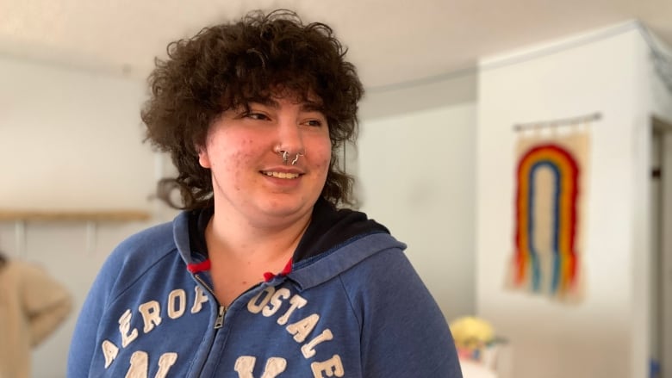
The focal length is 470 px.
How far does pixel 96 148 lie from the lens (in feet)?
7.72

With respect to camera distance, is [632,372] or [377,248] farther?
[632,372]

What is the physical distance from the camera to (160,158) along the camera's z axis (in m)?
2.45

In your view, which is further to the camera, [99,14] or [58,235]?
[58,235]

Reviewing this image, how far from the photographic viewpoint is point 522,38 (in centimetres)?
187

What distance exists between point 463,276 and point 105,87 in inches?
81.8

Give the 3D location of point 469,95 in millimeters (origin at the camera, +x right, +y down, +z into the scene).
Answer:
(682, -478, 2395)

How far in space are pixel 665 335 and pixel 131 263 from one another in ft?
8.46

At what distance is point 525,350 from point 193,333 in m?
1.81

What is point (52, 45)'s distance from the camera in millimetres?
1932

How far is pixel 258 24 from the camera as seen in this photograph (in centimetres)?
63

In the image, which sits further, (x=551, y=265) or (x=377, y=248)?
(x=551, y=265)

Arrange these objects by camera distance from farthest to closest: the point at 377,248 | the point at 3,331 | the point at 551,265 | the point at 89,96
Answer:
the point at 89,96 → the point at 551,265 → the point at 3,331 → the point at 377,248

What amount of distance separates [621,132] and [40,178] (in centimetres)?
247

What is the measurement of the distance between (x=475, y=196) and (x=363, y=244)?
6.46 ft

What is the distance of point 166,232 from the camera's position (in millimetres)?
705

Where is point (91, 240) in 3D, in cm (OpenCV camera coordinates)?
(-121, 26, 233)

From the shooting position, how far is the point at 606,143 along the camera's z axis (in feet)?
5.81

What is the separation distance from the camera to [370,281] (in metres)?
0.55

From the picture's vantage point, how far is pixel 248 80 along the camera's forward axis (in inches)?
23.1

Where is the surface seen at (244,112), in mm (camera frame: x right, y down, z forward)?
(-116, -97, 592)

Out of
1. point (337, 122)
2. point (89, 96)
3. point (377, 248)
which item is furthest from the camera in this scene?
point (89, 96)

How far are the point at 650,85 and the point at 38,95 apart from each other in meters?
2.60
